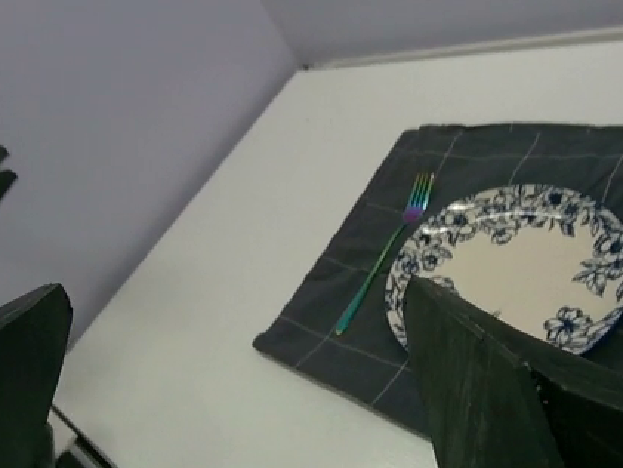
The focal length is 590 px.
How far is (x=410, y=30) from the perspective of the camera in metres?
0.906

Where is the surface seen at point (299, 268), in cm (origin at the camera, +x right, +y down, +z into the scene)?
(-1.6, 4.1, 71.1)

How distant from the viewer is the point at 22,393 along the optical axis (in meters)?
0.115

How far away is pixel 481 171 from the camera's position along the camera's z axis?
66.1cm

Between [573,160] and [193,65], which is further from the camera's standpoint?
[193,65]

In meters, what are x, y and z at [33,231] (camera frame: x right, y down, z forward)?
(-0.401, -0.003, 0.808)

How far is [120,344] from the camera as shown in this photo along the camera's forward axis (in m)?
0.786

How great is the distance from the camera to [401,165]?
74.2 centimetres

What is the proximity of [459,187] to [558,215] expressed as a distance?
0.403ft

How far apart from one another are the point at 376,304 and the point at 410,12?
1.609 feet

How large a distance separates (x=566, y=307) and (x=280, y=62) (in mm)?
731

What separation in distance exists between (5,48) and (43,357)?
0.765 metres

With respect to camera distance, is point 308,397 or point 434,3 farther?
point 434,3

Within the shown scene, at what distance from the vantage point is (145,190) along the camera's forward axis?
92.2cm

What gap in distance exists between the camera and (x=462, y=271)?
1.902 feet

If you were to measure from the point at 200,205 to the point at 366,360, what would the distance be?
466 mm

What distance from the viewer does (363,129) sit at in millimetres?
848

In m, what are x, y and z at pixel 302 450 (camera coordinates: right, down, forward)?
(-0.009, 0.197, 0.537)

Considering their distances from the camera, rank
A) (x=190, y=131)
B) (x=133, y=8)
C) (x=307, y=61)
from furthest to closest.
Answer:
1. (x=307, y=61)
2. (x=190, y=131)
3. (x=133, y=8)

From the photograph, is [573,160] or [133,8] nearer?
[573,160]

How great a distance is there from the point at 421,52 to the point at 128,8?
454 millimetres

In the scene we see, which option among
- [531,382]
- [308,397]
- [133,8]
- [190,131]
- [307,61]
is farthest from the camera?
[307,61]

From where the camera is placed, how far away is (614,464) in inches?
2.62
